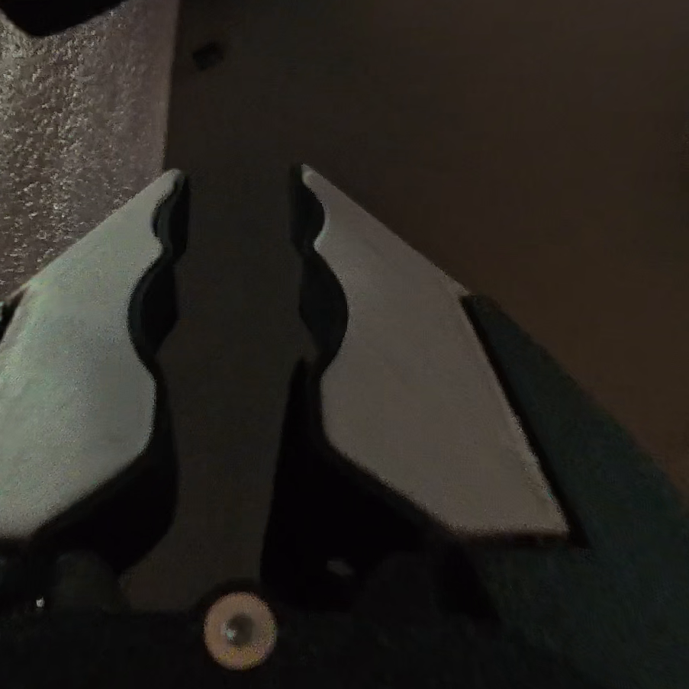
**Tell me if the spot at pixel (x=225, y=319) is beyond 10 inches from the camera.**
no

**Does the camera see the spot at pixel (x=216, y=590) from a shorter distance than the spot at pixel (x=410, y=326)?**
no

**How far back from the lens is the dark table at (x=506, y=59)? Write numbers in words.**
six inches

